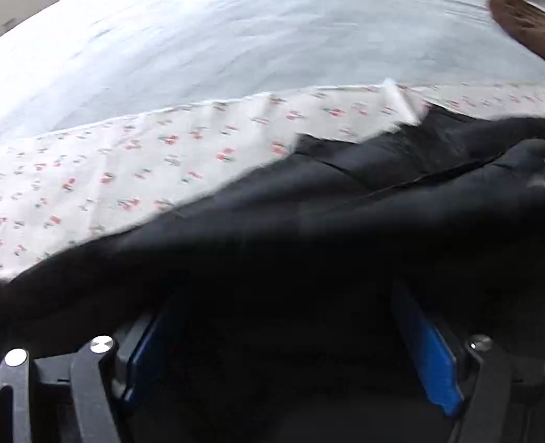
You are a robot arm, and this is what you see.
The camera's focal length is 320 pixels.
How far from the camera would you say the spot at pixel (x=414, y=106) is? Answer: 30.5 cm
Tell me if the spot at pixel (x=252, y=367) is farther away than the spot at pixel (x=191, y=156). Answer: no
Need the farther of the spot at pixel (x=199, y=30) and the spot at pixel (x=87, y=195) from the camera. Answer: the spot at pixel (x=199, y=30)
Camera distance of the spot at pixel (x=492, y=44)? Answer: 41.6 cm
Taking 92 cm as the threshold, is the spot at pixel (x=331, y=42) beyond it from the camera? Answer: no
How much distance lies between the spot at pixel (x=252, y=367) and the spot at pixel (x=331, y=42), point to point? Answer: 40.3 cm
